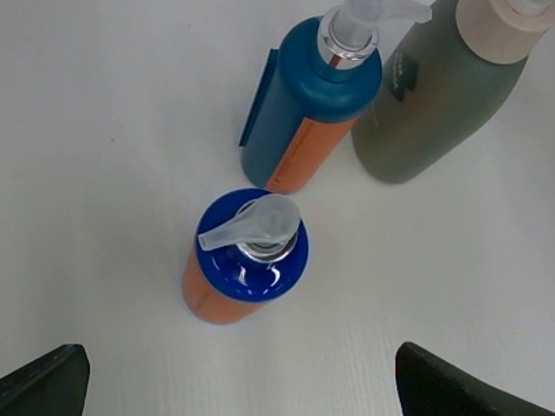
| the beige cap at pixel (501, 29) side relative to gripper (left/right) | Right |
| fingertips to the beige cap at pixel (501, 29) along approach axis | 18.5 cm |
